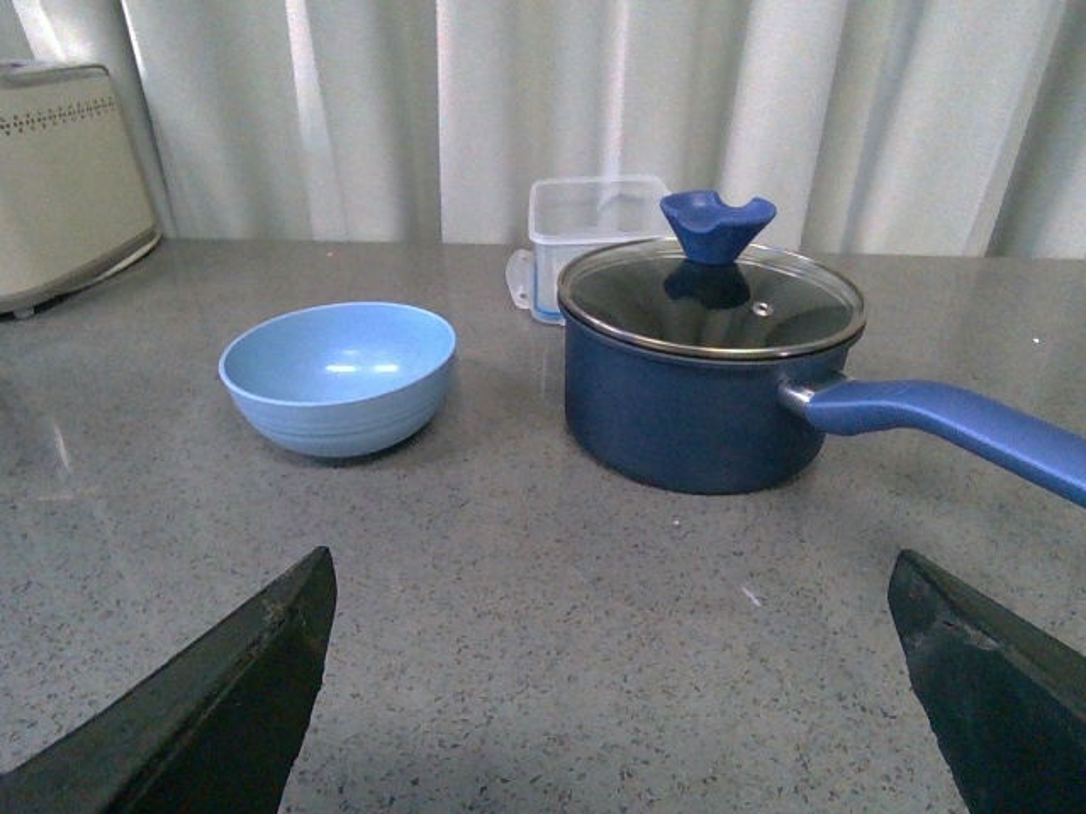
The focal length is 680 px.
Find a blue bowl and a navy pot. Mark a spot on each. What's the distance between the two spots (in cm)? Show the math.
Blue bowl: pixel (335, 375), depth ~ 44.9 cm
Navy pot: pixel (713, 382), depth ~ 32.3 cm
Difference in the image plane ~ 22.0 cm
Depth difference = 44.9 - 32.3 = 12.6 cm
Straight-line distance = sqrt(difference in the image plane**2 + depth difference**2) = sqrt(22.0**2 + 12.6**2) = 25.4 cm
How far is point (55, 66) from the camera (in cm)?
59.4
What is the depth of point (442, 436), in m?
0.42
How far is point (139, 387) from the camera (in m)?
0.47
